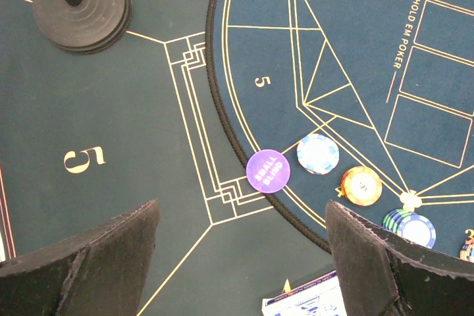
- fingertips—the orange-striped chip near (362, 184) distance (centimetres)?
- 18.8 centimeters
